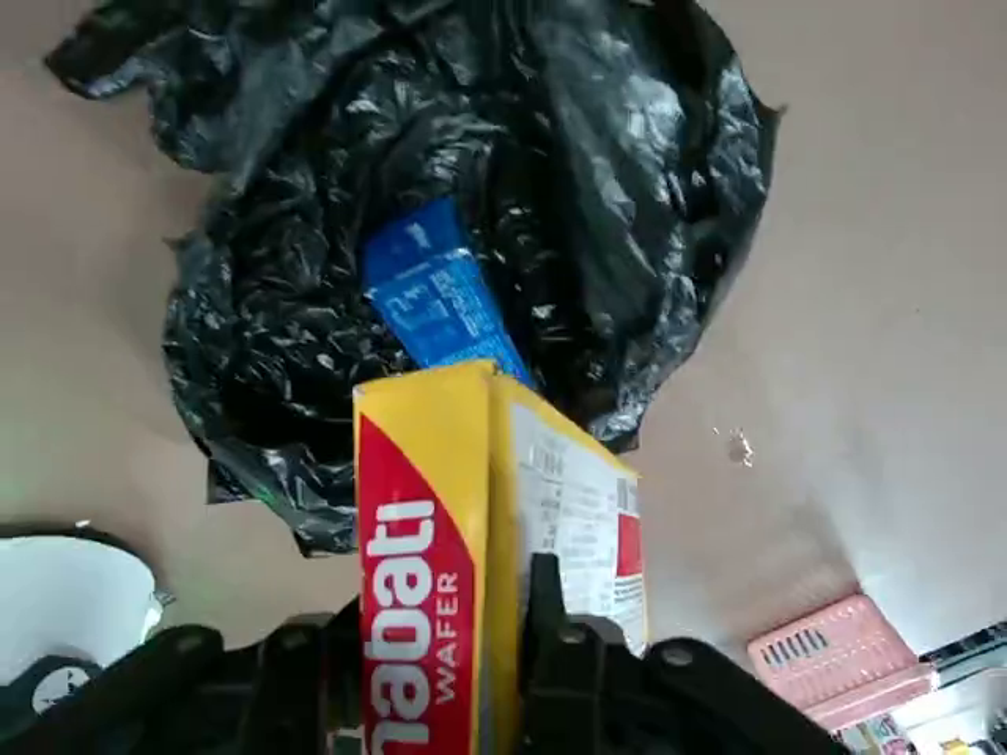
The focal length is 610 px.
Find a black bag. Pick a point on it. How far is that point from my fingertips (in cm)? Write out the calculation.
Where the fingertips would meet: pixel (473, 584), depth ≈ 15.6 cm
Black bag: pixel (595, 134), depth ≈ 26.4 cm
Ahead = object depth - fingertip depth = 26.4 - 15.6 = 10.8 cm
Right of the fingertips ≈ 4.7 cm
Down from the fingertips ≈ -16.0 cm
Distance = sqrt(ahead^2 + right^2 + down^2) = sqrt(10.8^2 + 4.7^2 + (-16.0)^2) = 19.9 cm
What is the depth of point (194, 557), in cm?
53.1
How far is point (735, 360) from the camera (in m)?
0.521
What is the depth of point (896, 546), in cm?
94.5
